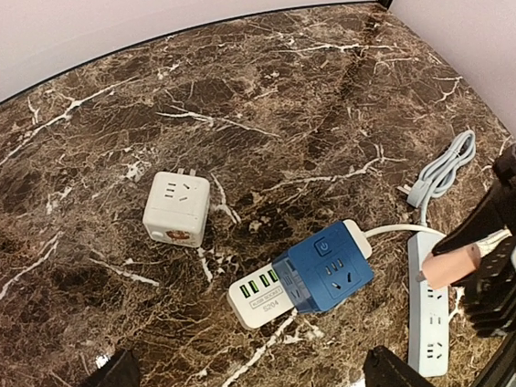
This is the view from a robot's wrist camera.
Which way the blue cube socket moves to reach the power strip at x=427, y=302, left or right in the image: right.
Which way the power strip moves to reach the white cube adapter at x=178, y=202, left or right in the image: left.
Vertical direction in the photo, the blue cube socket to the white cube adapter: up.
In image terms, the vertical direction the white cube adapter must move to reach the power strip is down.
